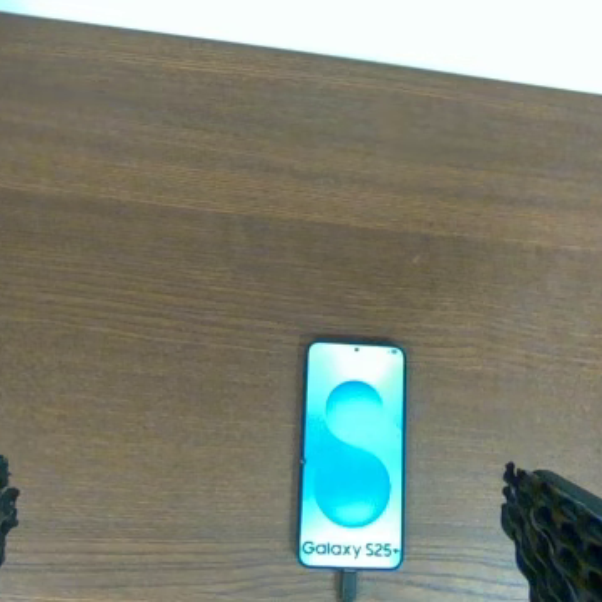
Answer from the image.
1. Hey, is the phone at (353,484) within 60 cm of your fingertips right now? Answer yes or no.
yes
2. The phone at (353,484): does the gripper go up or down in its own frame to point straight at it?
down
